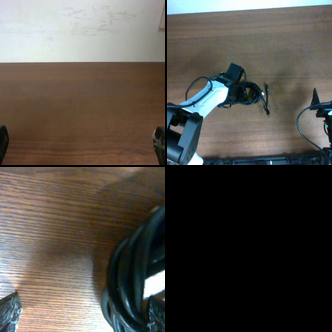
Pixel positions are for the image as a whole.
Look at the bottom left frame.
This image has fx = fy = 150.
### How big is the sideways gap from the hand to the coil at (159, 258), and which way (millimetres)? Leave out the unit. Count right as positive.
38

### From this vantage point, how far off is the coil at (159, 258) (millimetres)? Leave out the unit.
75

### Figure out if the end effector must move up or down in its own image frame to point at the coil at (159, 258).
up

